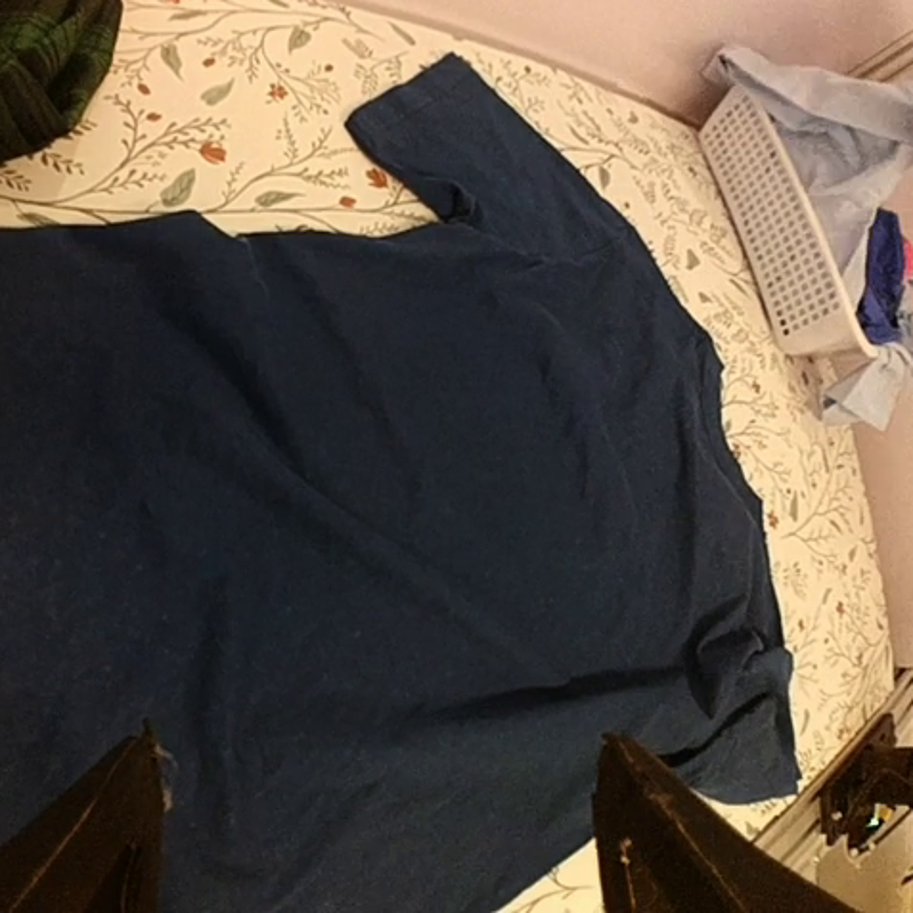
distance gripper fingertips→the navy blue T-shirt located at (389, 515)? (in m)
About 0.236 meters straight-line.
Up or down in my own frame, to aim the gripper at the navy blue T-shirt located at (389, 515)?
Shift down.
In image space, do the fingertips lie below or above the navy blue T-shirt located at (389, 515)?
In the photo, the fingertips are below the navy blue T-shirt located at (389, 515).
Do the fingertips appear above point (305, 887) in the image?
Yes.
